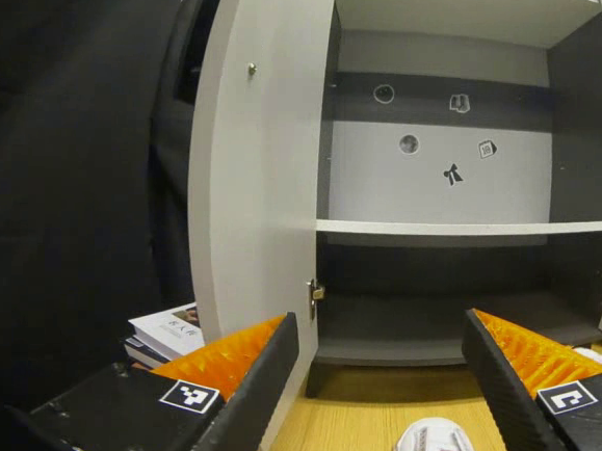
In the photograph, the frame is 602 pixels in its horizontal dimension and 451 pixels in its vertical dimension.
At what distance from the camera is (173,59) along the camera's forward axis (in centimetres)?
88.0

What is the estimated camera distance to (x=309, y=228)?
370 mm

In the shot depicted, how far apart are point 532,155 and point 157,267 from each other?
3.342 feet

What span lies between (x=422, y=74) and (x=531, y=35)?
0.244m

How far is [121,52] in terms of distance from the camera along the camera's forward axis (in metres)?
0.713

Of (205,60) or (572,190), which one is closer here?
(205,60)

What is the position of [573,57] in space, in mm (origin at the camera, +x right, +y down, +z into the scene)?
(466, -329, 364)

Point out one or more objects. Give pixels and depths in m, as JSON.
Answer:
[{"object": "shoe cabinet", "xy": [456, 227], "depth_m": 0.362}]

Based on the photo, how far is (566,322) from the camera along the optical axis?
36.0 centimetres

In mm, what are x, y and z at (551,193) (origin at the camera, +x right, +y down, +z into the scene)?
(474, -54, 503)

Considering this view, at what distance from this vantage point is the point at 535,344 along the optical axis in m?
0.096

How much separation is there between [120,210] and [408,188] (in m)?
0.728

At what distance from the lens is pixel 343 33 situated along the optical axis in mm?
526

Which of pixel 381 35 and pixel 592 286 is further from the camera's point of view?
pixel 381 35

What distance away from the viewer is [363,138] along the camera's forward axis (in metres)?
0.574

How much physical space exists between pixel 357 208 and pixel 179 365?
0.534 m

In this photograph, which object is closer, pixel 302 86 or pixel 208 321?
pixel 208 321

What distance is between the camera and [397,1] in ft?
1.353
